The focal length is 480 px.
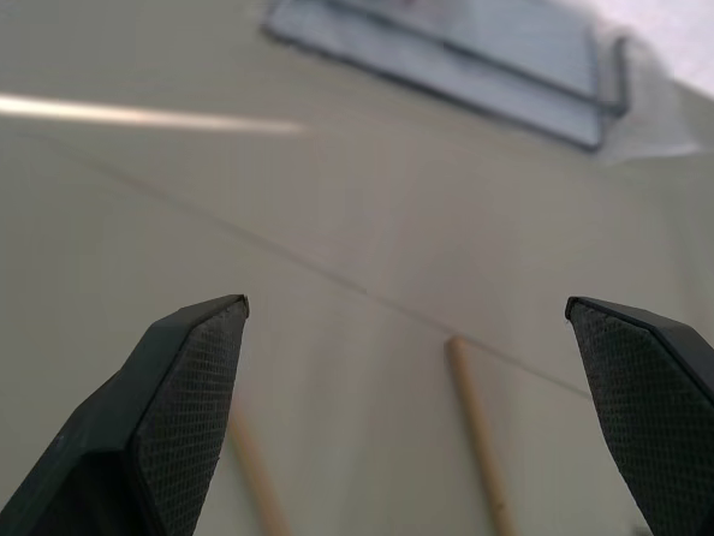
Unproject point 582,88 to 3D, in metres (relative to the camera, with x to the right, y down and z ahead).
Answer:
(0.226, -0.181, 0.470)

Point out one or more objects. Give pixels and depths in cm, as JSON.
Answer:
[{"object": "loose chopsticks", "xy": [482, 448], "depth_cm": 24.1}]

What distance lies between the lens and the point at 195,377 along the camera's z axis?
0.241 feet

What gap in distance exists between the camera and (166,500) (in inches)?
2.49

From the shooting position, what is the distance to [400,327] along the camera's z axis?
0.279 m

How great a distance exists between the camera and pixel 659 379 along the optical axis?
6.9 centimetres

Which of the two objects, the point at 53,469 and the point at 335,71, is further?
the point at 335,71

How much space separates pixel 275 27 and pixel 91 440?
41.2 centimetres

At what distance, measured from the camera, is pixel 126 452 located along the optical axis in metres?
0.056

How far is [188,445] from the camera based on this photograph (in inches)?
2.77

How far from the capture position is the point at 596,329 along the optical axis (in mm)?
91

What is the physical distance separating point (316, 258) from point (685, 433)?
0.789 feet

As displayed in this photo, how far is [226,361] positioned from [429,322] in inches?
8.14

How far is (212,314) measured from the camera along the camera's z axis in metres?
0.085

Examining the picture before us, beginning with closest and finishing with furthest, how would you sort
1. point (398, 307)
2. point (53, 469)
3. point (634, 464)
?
point (53, 469), point (634, 464), point (398, 307)

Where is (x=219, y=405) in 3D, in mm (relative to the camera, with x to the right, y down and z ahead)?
(-25, 25, 86)

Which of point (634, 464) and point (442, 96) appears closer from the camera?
point (634, 464)

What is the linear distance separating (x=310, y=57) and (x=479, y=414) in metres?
0.308
